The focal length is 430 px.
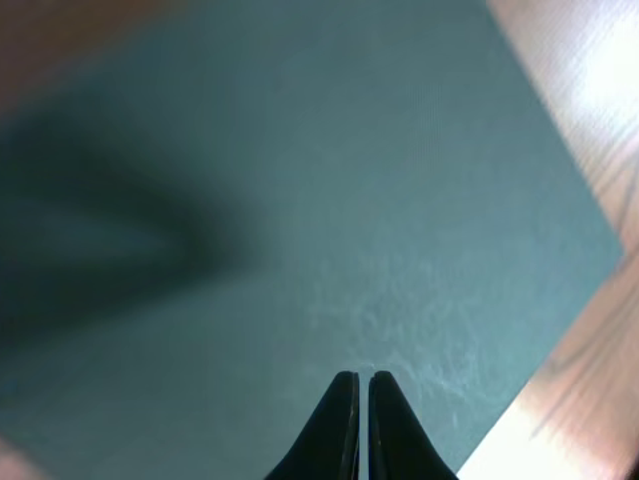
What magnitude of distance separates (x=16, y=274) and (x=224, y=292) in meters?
0.051

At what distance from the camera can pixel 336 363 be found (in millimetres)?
147

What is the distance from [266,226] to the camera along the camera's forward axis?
0.446 ft

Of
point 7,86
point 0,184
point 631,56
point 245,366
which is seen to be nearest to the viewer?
point 0,184

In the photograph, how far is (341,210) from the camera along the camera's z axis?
0.144 m

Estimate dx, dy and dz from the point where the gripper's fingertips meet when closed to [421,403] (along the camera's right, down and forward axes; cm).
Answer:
(3.1, 2.8, 6.6)

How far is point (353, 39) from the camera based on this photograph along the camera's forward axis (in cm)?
14.0

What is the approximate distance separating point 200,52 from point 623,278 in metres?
0.353

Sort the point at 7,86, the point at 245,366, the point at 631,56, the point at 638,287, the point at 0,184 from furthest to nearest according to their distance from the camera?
the point at 638,287 → the point at 631,56 → the point at 7,86 → the point at 245,366 → the point at 0,184

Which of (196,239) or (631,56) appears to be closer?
(196,239)

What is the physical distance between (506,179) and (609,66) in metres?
0.218

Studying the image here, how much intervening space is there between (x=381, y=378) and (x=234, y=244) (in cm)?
6.5

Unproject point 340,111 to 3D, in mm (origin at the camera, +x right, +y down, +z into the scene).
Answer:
(7, -42, 141)

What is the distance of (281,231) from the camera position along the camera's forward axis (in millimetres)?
137

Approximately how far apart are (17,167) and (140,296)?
0.144 ft

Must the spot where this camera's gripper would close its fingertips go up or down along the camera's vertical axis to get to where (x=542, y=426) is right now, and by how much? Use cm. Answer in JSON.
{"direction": "down", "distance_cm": 10.6}

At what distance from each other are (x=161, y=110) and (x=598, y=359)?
1.169ft

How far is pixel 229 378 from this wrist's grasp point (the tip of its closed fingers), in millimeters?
54

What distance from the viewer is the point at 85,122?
0.119 metres

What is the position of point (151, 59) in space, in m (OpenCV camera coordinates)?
(-0.046, -0.050, 0.124)

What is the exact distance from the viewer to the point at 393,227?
5.98 inches

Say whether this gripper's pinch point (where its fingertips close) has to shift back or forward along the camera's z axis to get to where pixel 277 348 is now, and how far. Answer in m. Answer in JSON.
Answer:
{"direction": "forward", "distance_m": 0.045}

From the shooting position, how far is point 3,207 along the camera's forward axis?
11.5 cm

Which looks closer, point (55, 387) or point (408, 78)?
point (55, 387)

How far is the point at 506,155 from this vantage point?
16.7cm

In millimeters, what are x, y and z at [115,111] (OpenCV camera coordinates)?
(-55, -35, 121)
